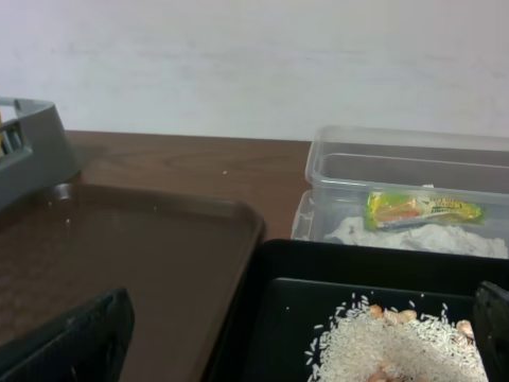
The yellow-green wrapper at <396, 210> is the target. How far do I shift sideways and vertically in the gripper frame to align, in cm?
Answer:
10.9 cm right / 10.6 cm down
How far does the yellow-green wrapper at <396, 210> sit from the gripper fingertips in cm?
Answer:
30.2 cm
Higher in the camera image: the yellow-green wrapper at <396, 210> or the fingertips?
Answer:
the yellow-green wrapper at <396, 210>
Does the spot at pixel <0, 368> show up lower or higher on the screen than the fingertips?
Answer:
lower
